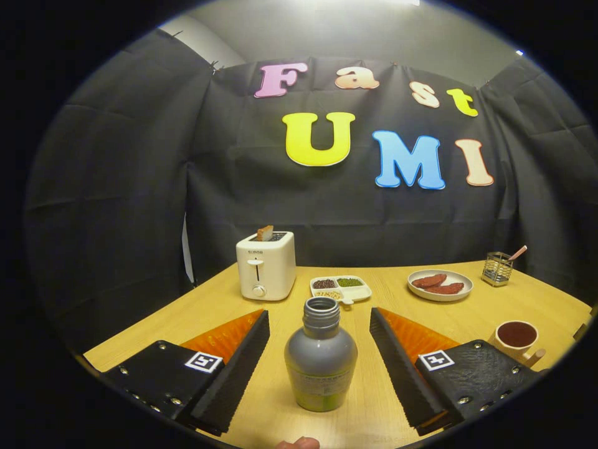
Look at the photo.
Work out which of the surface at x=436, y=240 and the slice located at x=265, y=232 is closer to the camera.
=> the slice located at x=265, y=232
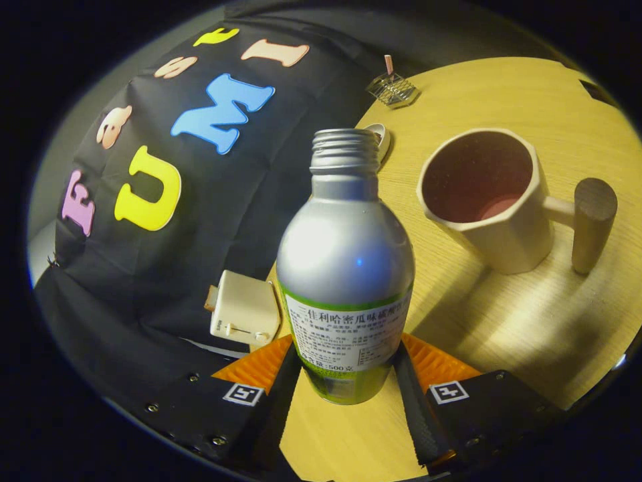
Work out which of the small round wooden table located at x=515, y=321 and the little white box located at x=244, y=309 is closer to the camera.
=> the small round wooden table
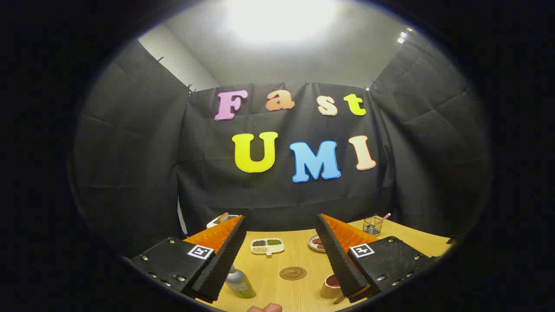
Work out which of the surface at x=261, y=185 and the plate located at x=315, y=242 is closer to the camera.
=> the plate located at x=315, y=242
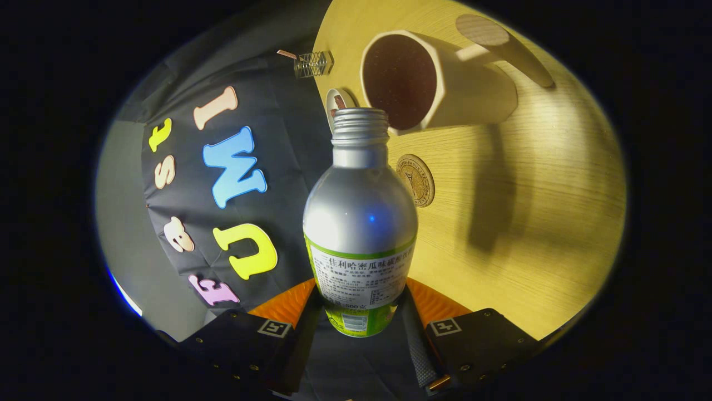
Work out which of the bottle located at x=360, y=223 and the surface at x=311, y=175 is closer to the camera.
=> the bottle located at x=360, y=223
